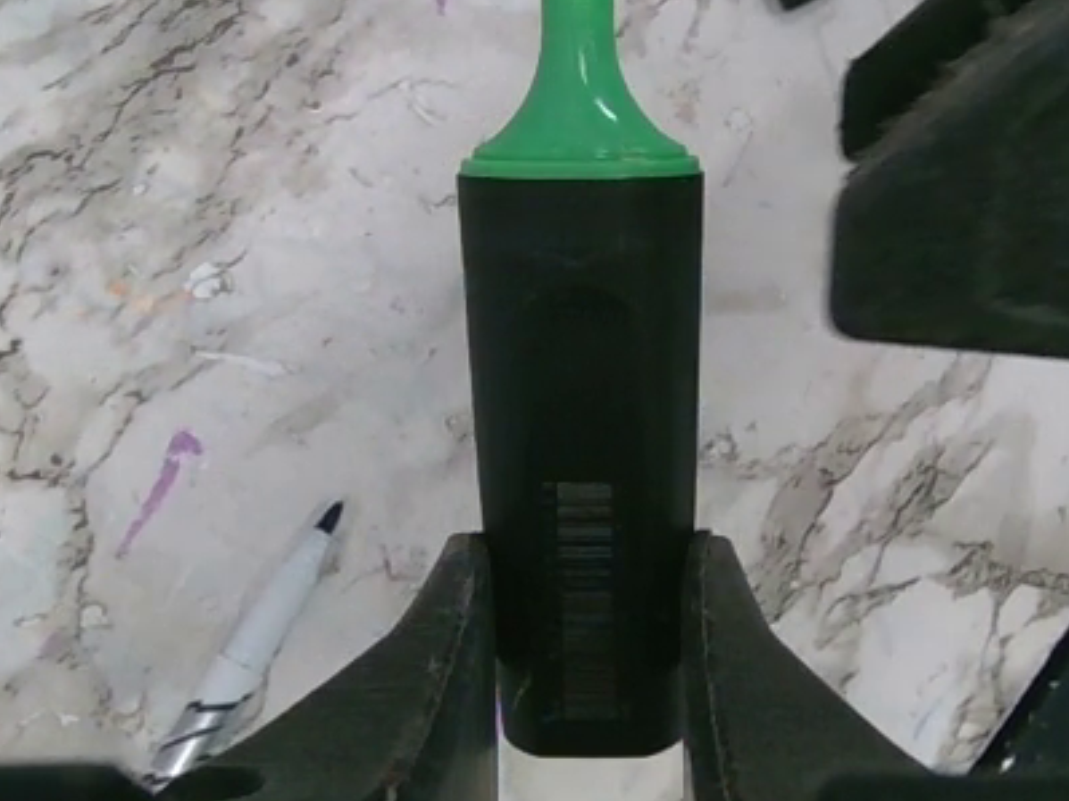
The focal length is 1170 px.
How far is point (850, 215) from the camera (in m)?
0.090
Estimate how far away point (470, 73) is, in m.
0.254
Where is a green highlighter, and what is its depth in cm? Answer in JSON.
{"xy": [577, 188], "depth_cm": 12.3}
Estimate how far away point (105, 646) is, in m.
0.217
